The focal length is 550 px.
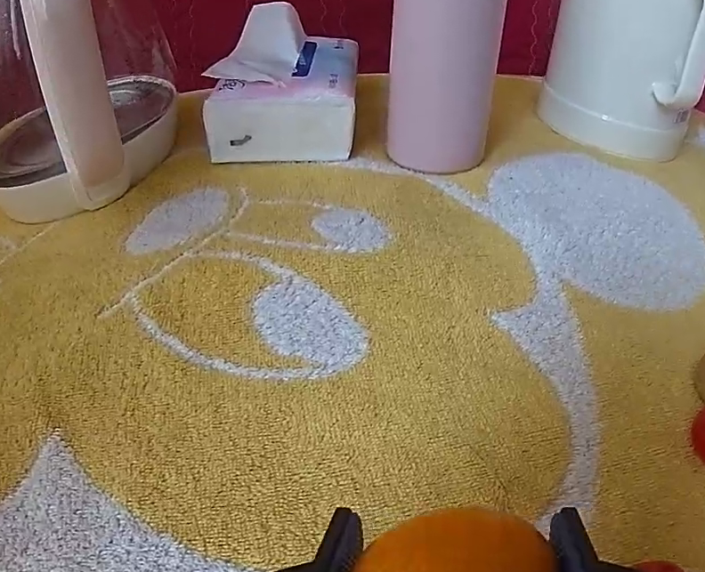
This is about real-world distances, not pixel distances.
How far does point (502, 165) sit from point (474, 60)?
0.07 m

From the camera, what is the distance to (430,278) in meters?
0.24

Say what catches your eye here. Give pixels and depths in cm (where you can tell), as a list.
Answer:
- tissue pack (279, 100): 32.0 cm
- glass kettle (57, 62)

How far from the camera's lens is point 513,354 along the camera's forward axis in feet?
0.70

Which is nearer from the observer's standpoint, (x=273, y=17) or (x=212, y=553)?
(x=212, y=553)

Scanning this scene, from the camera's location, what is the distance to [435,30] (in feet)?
0.92

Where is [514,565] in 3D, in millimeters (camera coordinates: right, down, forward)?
(28, 50, 86)

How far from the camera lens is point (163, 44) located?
1.136ft

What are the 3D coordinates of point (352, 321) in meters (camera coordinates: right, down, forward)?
(0.000, 0.015, 0.228)

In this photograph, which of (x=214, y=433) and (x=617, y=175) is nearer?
(x=214, y=433)

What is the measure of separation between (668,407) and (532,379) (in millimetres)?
59

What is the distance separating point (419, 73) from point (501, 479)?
0.23 meters

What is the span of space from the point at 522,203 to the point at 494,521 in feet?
0.76

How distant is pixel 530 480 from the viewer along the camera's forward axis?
0.17 meters

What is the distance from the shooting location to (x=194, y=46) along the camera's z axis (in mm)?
704

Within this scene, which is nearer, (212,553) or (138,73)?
(212,553)

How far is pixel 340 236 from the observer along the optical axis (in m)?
0.26

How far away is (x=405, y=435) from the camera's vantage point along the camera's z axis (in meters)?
0.19
